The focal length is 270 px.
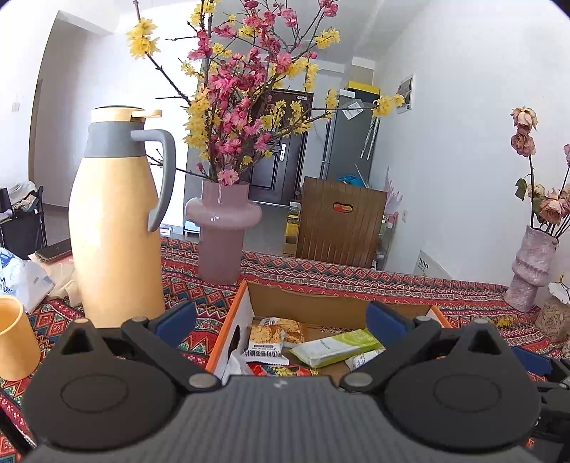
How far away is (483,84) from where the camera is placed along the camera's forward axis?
0.884 meters

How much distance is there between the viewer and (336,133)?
2871 mm

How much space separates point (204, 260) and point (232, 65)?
359 millimetres

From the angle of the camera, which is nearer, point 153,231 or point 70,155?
point 153,231

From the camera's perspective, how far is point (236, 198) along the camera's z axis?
1.578 feet

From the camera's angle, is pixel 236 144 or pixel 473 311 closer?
pixel 236 144

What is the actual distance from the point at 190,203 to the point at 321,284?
33.2 cm

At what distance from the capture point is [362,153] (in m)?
2.906

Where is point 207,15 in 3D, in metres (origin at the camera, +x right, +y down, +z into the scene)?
(-0.102, -0.305, 0.259)

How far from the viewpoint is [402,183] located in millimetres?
1990

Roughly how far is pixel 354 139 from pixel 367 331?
2877 mm

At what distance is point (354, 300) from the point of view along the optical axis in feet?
1.318

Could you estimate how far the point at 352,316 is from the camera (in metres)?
0.412

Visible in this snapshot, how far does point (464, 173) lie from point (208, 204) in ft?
4.297

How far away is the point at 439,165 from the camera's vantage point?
4.626 feet

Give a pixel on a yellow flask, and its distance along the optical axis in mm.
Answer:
[114, 228], 274 mm

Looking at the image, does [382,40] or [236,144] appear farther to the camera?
[382,40]

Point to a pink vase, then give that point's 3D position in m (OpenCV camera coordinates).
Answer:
(221,232), at (-0.112, -0.010, 0.488)

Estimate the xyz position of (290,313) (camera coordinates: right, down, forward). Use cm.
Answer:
(1.4, 12.2, 41.9)
